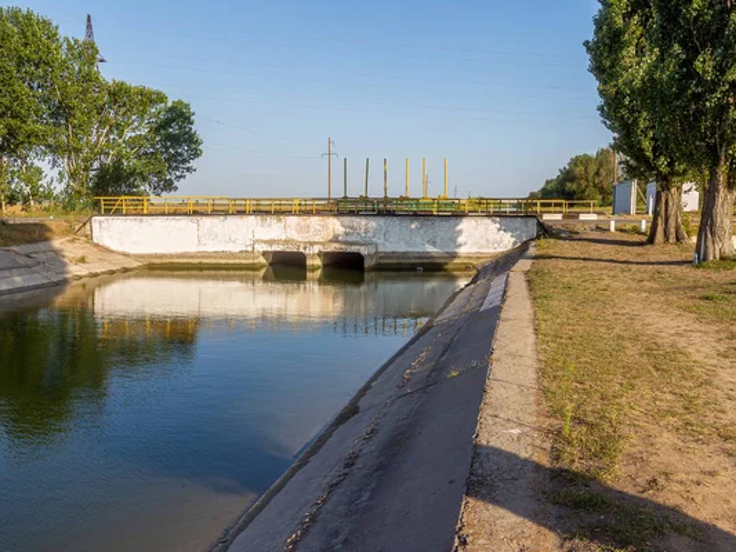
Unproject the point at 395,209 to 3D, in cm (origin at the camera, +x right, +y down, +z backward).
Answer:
(199, -483, -4751)

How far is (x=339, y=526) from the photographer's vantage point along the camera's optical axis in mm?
6375

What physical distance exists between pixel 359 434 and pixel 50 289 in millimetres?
28136

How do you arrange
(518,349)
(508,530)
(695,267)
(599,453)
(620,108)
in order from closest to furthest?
(508,530) → (599,453) → (518,349) → (695,267) → (620,108)

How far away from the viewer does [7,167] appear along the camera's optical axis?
175 ft

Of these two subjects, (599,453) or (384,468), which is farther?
(384,468)

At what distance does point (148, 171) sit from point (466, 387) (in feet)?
189

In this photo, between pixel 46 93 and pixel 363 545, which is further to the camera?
pixel 46 93

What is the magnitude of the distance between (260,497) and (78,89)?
52.2 meters

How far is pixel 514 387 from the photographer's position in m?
8.87

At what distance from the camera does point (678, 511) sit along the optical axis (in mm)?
5311

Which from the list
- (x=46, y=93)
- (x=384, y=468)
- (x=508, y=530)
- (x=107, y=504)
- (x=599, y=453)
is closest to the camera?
(x=508, y=530)

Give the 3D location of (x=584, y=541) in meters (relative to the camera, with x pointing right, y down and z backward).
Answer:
(1.57, 1.92, -4.79)

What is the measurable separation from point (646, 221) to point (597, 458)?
128 feet

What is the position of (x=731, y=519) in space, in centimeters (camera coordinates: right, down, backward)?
(285, 191, -521)

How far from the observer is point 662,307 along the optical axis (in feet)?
51.4

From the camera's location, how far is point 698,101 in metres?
22.5

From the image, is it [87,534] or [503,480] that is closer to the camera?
[503,480]

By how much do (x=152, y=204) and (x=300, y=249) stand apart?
13.4m

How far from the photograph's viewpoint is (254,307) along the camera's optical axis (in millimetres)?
28354

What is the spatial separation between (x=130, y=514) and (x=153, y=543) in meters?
0.91

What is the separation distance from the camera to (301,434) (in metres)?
12.0

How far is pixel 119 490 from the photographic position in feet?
31.0
